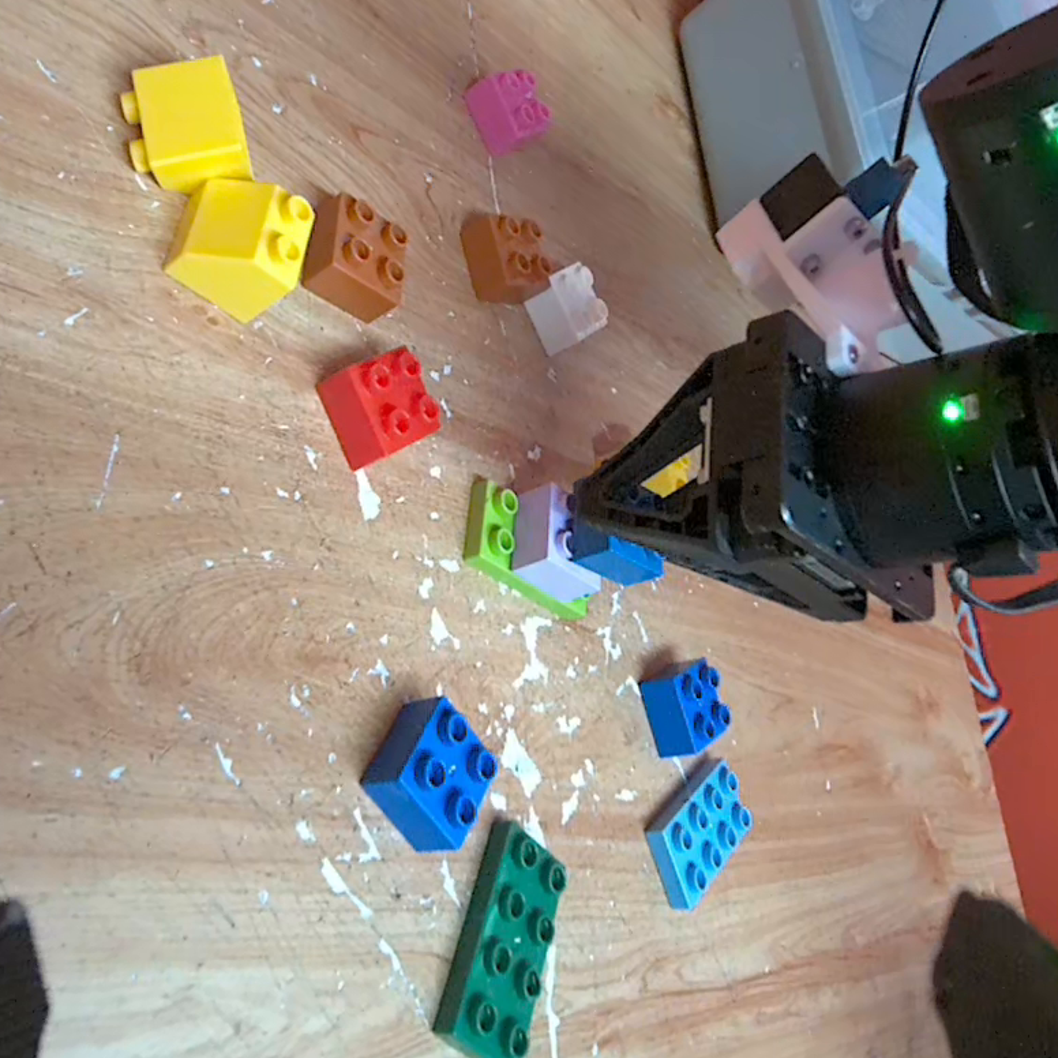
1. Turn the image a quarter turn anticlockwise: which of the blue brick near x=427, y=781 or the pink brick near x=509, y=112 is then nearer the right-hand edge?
The blue brick
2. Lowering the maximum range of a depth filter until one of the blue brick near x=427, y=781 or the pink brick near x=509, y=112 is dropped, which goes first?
The pink brick
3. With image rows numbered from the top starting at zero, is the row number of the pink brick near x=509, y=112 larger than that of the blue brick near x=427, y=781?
No
